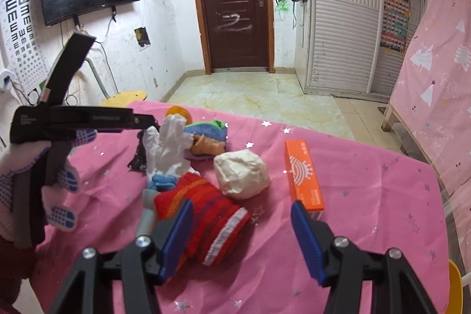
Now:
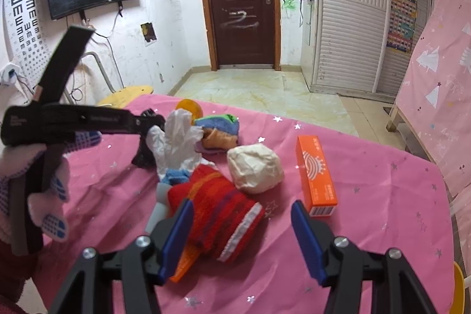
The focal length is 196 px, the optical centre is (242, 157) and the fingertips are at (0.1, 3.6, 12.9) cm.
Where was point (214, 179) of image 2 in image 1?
[199, 185]
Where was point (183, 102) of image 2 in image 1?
[172, 109]
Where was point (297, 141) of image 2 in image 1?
[285, 145]
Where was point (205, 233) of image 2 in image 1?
[190, 237]
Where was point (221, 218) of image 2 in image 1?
[204, 223]
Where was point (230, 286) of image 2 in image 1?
[217, 290]
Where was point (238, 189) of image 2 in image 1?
[224, 195]
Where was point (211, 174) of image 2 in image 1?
[196, 182]
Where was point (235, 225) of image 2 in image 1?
[218, 229]
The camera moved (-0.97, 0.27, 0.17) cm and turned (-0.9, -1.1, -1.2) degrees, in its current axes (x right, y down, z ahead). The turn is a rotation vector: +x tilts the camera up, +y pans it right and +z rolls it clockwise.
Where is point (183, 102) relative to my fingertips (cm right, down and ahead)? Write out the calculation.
In image 1: (172, 109)
Lens distortion: small
Corrected for the turn = (172, 109) rotated by (0.9, 1.1, 1.2) degrees = (177, 105)
Disparity in x = 177 - 183 = -6 px, too small to triangulate
Depth ≈ 25.2 cm
Right of the camera ≈ -8.1 cm
Down from the camera ≈ -7.5 cm
Offset = (right, down, depth) - fingertips = (-8.1, -7.5, 25.2) - (0.1, 3.6, 12.9) = (-8.2, -11.1, 12.3) cm
Between the fingers? no
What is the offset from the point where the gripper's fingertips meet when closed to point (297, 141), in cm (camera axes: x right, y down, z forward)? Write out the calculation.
In image 1: (285, 145)
Lens distortion: small
Corrected for the turn = (285, 145) rotated by (0.9, 1.1, 1.2) degrees = (289, 143)
Disparity in x = 289 - 297 = -8 px, too small to triangulate
Depth ≈ 21.2 cm
Right of the camera ≈ 6.2 cm
Down from the camera ≈ -1.8 cm
Offset = (right, down, depth) - fingertips = (6.2, -1.8, 21.2) - (0.1, 3.6, 12.9) = (6.1, -5.4, 8.3) cm
Between the fingers? no
